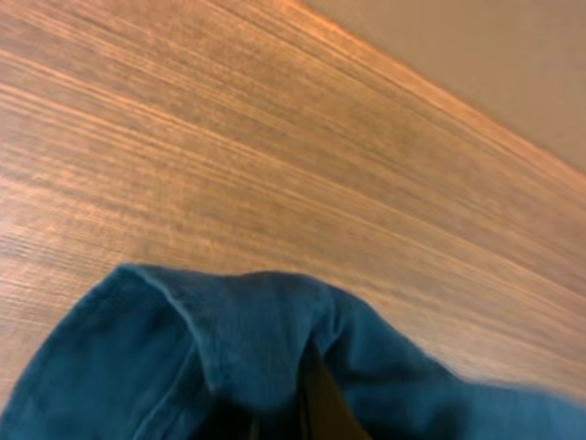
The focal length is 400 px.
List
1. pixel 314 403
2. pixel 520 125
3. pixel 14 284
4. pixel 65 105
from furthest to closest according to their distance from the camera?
pixel 520 125
pixel 65 105
pixel 14 284
pixel 314 403

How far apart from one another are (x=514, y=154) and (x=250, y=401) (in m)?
0.262

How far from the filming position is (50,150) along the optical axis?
142 millimetres

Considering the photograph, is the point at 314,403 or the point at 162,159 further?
the point at 162,159

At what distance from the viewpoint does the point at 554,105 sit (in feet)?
0.805

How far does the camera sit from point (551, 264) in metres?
0.248

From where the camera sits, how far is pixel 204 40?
0.604 feet

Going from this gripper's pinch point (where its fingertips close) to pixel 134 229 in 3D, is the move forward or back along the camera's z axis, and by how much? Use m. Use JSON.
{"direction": "forward", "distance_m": 0.053}

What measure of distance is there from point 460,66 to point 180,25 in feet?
0.525

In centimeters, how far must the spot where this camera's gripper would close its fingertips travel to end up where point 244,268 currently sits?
7.1

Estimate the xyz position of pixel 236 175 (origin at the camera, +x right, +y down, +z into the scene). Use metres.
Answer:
(-0.025, -0.019, 0.172)

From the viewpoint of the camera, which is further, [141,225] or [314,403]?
[141,225]

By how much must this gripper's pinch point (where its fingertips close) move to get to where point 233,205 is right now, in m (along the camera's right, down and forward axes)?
(-0.022, -0.040, 0.072)

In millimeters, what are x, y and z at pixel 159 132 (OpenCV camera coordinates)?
(-55, -36, 162)

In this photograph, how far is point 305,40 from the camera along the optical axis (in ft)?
0.695

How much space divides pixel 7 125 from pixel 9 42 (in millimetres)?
35

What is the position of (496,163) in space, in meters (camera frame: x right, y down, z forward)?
(0.129, -0.036, 0.252)

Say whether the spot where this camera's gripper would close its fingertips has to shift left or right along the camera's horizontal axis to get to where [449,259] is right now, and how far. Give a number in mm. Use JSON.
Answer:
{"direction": "right", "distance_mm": 86}

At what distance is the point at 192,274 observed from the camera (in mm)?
152

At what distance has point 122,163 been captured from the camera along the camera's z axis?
152 mm

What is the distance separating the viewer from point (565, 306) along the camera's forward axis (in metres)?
0.244

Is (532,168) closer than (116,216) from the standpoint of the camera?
No

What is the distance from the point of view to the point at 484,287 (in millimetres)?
218

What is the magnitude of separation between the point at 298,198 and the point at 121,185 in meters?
0.075

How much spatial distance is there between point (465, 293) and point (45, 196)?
0.199 meters

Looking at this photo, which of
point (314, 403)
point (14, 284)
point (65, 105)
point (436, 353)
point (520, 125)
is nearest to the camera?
point (314, 403)

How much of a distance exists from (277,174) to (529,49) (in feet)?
0.511
